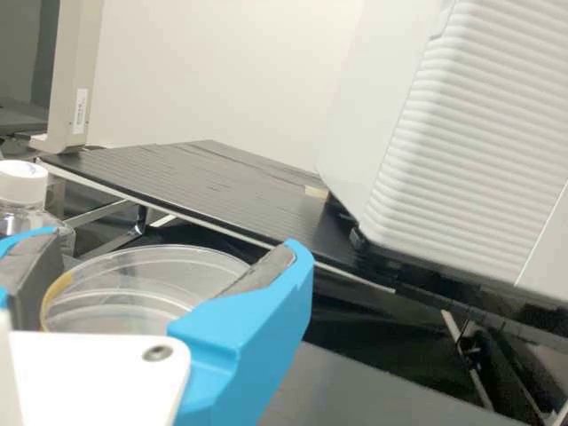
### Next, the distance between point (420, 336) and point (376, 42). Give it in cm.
45.5cm

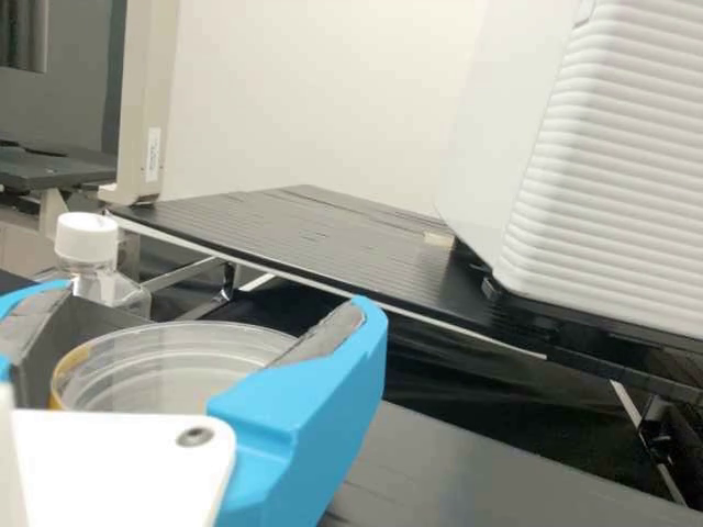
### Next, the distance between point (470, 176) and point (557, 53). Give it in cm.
18.9cm

